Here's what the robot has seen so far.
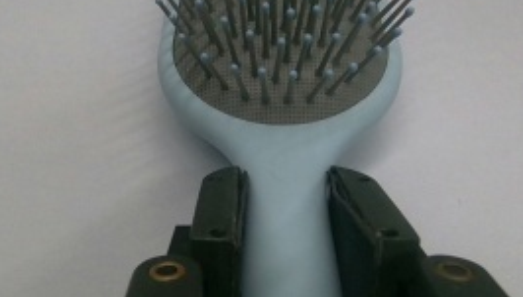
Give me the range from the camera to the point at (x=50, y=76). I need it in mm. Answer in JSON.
{"value_mm": 143}
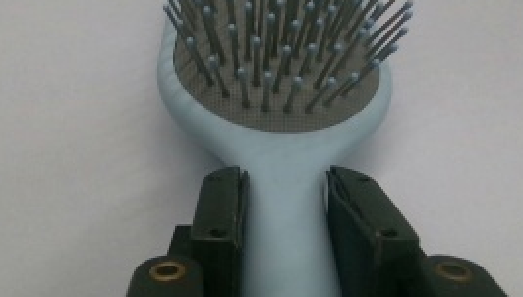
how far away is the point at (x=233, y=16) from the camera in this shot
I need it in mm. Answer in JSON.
{"value_mm": 96}
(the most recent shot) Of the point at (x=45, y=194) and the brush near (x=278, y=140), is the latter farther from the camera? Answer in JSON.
{"value": false}
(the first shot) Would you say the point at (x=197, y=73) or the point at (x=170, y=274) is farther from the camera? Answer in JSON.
{"value": "point at (x=197, y=73)"}
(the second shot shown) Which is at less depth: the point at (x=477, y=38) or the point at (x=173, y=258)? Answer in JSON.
{"value": "point at (x=173, y=258)"}
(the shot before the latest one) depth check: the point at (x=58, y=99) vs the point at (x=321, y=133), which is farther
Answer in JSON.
{"value": "point at (x=58, y=99)"}
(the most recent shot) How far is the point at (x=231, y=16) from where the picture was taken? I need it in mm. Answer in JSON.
{"value_mm": 97}
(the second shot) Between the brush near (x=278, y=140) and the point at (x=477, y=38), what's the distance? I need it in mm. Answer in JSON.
{"value_mm": 117}
